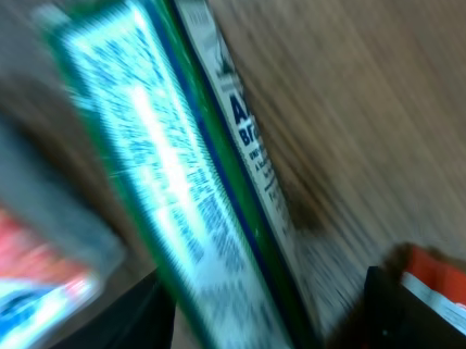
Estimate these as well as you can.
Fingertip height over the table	21mm
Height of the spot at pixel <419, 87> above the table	0mm
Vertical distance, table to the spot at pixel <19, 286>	29mm
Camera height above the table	107mm
